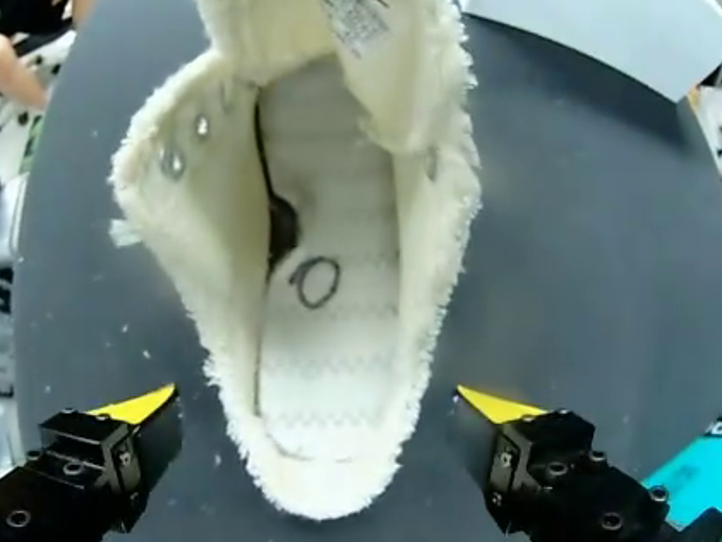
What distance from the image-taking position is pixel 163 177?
9.0cm

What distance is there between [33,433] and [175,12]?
32.2 cm

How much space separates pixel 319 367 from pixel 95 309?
0.414 feet

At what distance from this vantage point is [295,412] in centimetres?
15.1

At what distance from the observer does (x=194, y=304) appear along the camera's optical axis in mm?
103

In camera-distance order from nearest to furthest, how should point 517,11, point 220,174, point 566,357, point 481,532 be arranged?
point 220,174 → point 481,532 → point 566,357 → point 517,11

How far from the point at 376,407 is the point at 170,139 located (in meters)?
0.13

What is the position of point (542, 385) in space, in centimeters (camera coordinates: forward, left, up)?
(17.9, -10.3, -6.3)

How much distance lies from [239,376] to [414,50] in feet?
0.40

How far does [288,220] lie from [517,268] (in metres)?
0.13

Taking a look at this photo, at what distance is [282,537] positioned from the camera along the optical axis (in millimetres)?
146

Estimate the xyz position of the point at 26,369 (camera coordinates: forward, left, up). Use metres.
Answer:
(0.142, 0.197, -0.061)

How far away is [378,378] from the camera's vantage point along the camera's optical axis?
6.24 inches

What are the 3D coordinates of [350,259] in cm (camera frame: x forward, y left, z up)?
(17.1, 0.5, 0.5)

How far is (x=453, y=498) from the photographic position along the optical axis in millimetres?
160

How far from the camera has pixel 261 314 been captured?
156 mm

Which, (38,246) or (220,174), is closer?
(220,174)

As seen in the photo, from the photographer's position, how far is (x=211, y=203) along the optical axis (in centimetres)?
11.4

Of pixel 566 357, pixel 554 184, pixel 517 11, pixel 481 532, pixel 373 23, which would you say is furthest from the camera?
pixel 517 11

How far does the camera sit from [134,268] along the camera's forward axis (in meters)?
0.17

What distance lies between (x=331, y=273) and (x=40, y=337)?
177 mm

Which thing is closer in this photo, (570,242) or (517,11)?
(570,242)
